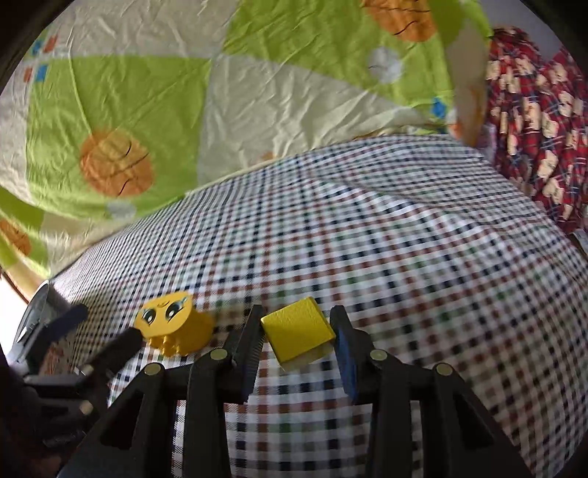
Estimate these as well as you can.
From the camera's viewpoint, the farther of pixel (x=250, y=170) and pixel (x=197, y=430) is pixel (x=250, y=170).
From pixel (x=454, y=332) to pixel (x=253, y=161) it is 0.363 m.
The camera is separated from pixel (x=454, y=332) by 0.111 m.
Of pixel (x=190, y=187) and pixel (x=428, y=258), the camera is farther from pixel (x=190, y=187).
Of pixel (x=253, y=161) and pixel (x=404, y=326), the camera is closer to pixel (x=404, y=326).
Between pixel (x=428, y=258) and pixel (x=197, y=430), the distance is 0.179 m.
Going straight from pixel (x=250, y=170) to pixel (x=190, y=187) covers 0.115 m.
